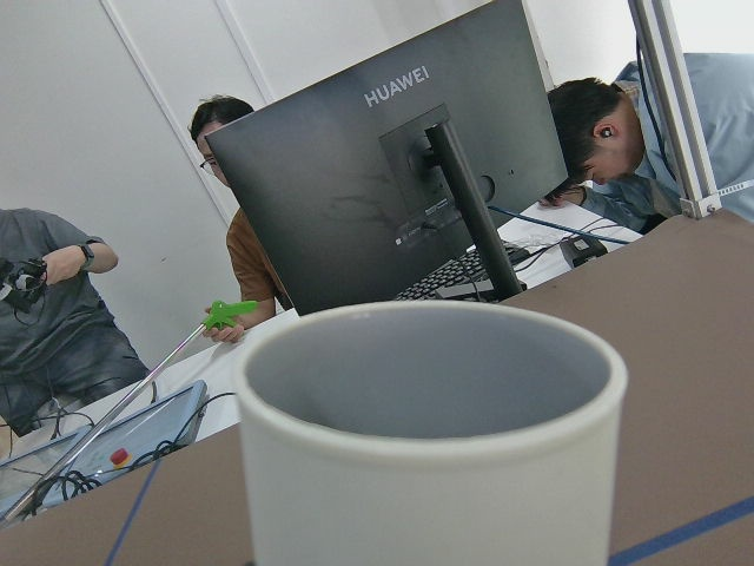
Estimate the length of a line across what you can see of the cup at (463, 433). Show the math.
True size ≈ 7.5 cm
Edge pixels: (240, 433), (617, 433)
Size in the image = 617 - 240 = 377 px
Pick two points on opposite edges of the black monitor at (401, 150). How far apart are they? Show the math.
True size ≈ 31.1 cm
Edge pixels: (360, 62), (451, 257)
Size in the image = √((451 - 360)² + (257 - 62)²) = 215 px
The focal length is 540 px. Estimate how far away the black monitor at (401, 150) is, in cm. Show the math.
Depth = focal length · true size / size in the image = 540 · 31.1 / 215 = 78.1 cm
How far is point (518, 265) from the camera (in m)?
1.03
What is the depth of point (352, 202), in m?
0.76
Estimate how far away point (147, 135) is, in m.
2.42
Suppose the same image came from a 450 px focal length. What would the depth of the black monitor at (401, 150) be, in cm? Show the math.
Depth = focal length · true size / size in the image = 450 · 31.1 / 215 = 65.1 cm
